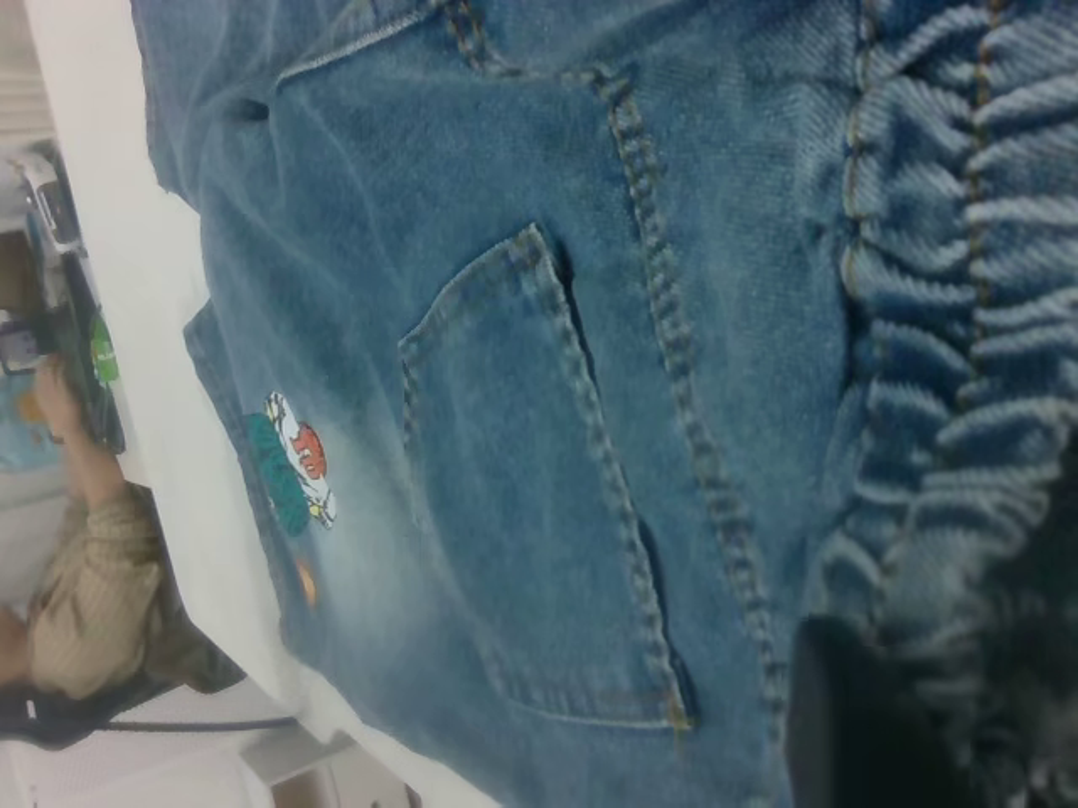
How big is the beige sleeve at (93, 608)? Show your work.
Physical span ~ 40.0 cm
Edge pixels: (73, 697), (119, 500)
Span in pixels = sqrt((119 - 73)**2 + (697 - 500)**2) = 202 px
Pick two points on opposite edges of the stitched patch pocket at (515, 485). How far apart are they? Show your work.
Physical span ~ 12.0 cm
Edge pixels: (451, 281), (591, 721)
Span in pixels = sqrt((591 - 451)**2 + (721 - 281)**2) = 462 px
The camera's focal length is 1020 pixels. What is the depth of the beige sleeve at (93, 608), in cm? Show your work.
Distance from the camera = focal length * physical span / span in pixels = 1020 * 40.0 / 202 = 202.0 cm
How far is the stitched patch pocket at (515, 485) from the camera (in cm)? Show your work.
Distance from the camera = focal length * physical span / span in pixels = 1020 * 12.0 / 462 = 26.5 cm
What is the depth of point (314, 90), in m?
0.26
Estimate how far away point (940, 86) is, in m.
0.13
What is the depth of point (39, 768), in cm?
288.8
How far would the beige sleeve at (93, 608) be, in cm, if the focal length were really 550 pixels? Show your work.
Distance from the camera = focal length * physical span / span in pixels = 550 * 40.0 / 202 = 108.9 cm
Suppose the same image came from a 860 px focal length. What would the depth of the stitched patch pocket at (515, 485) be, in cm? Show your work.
Distance from the camera = focal length * physical span / span in pixels = 860 * 12.0 / 462 = 22.3 cm
